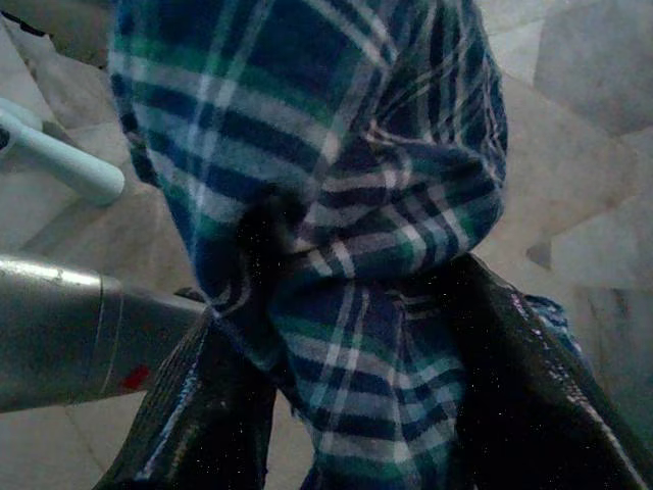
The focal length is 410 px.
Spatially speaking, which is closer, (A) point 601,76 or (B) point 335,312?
(B) point 335,312

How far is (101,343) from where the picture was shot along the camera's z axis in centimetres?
25.2

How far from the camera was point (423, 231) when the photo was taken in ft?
0.237

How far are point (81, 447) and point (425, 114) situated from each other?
0.908 m

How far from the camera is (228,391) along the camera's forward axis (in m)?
0.060

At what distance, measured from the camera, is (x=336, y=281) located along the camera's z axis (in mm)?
63

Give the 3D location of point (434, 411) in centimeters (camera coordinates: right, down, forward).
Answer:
(1.8, 2.8, 6.7)

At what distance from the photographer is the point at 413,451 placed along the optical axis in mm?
62

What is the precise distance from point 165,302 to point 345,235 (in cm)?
27.4

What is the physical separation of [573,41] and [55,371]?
1.012 meters

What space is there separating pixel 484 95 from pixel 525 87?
2.862 ft

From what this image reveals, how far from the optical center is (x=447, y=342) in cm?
7.6

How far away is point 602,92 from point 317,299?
0.973m

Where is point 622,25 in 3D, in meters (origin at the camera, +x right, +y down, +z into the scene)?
(0.605, -0.433, 0.832)

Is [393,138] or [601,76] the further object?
[601,76]

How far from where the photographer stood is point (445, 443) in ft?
0.215

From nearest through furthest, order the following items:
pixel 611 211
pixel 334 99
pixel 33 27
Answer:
pixel 334 99, pixel 33 27, pixel 611 211

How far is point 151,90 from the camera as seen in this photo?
6.1cm

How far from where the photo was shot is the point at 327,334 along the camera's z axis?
0.195 feet

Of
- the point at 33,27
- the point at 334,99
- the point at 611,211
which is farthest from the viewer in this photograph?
the point at 611,211

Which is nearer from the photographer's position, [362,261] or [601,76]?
[362,261]

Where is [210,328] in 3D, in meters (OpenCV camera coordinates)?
(-0.019, 0.015, 0.069)

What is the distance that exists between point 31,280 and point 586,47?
100.4 cm
